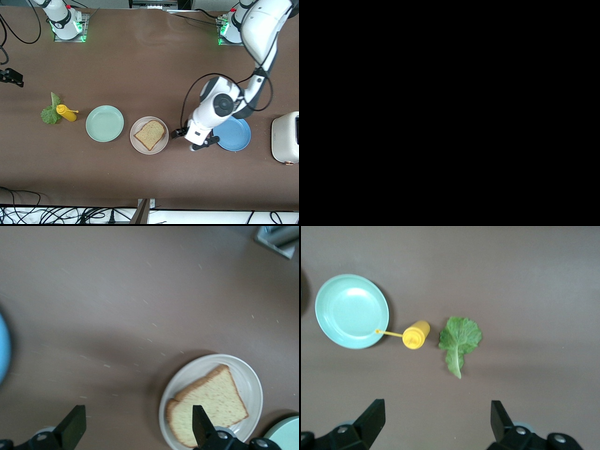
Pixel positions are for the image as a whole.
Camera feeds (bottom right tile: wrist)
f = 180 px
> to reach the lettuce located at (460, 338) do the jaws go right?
Yes.
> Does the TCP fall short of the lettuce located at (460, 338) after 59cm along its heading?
No.
